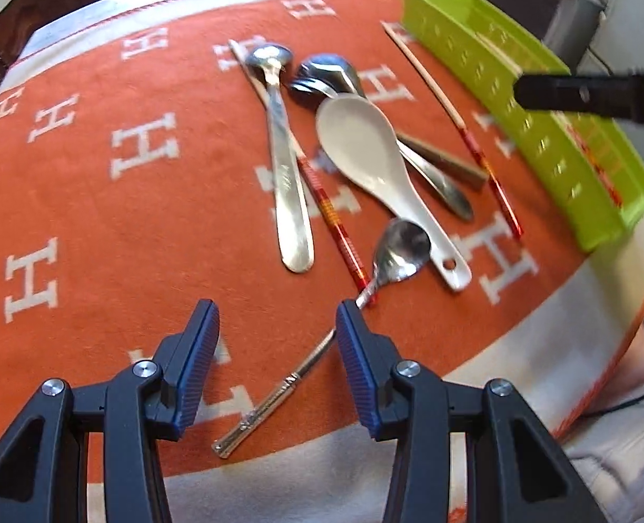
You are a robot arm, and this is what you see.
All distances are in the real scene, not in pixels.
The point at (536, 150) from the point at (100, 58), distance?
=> Around 39.4 cm.
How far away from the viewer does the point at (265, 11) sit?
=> Around 25.5 cm.
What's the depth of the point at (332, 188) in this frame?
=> Around 17.6 cm.
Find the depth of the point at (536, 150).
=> Around 19.1 cm.
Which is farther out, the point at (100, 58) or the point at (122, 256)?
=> The point at (100, 58).
